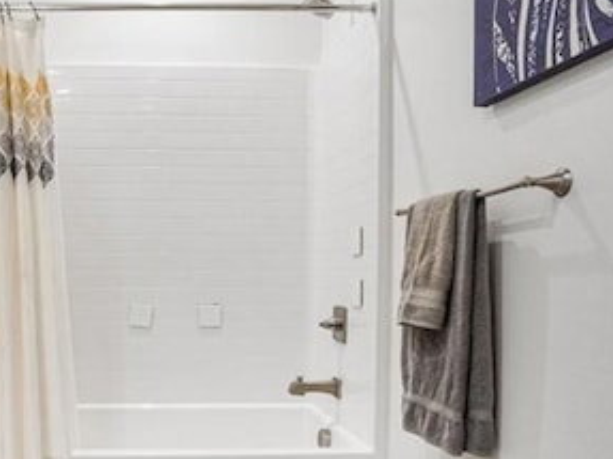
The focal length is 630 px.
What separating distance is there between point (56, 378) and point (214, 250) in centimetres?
114

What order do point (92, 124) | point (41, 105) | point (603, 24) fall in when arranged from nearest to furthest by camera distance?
point (603, 24) < point (41, 105) < point (92, 124)

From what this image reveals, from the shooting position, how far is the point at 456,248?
1592 millimetres

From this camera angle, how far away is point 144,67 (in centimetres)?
291

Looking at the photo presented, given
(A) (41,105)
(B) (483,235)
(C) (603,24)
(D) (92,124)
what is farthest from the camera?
(D) (92,124)

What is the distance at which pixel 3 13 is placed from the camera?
1.99m

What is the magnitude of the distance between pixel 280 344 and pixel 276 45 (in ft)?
4.69

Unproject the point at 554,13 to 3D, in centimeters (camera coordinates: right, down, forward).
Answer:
(45, -40, 139)

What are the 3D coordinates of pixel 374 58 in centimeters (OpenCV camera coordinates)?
(21, -57, 234)

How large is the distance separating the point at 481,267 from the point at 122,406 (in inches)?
71.2

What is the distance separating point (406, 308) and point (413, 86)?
78 centimetres

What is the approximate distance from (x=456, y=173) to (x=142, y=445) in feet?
5.97

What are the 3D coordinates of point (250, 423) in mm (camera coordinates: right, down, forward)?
(-256, 886, 2840)

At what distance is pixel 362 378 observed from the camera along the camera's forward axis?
7.67 ft

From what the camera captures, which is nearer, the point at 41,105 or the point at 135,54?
the point at 41,105

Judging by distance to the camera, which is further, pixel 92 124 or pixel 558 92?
pixel 92 124

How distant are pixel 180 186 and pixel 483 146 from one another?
159 cm

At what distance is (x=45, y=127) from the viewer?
2.00 meters

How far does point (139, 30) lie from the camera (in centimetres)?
304

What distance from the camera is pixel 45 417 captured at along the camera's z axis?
74.9 inches

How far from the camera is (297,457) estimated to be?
2.09 meters

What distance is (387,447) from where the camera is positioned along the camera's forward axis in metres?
2.15

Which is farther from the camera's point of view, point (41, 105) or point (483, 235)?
point (41, 105)
